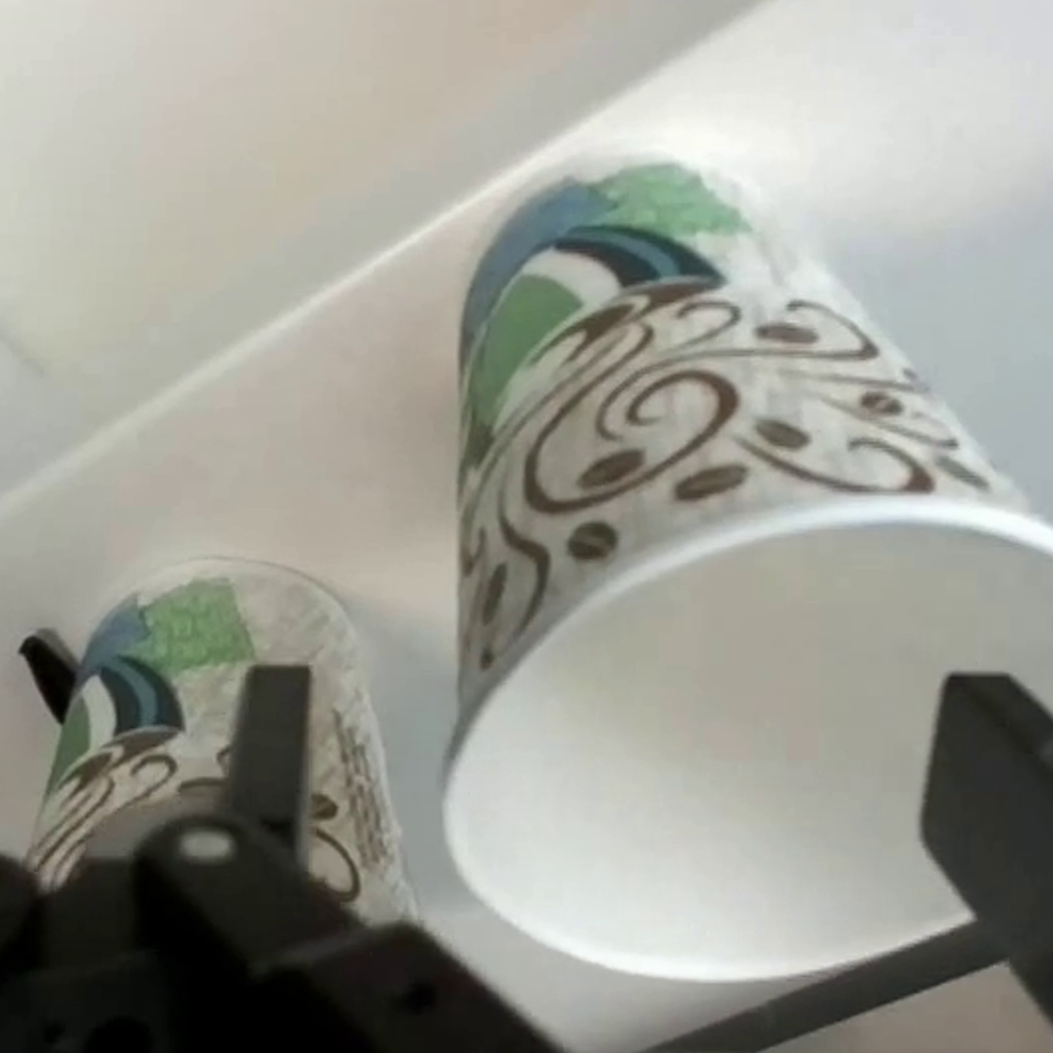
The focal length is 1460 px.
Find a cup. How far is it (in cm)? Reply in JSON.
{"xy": [751, 548], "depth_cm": 15.7}
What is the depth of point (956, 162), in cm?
25.4
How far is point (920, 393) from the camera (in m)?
0.19
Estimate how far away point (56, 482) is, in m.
0.29
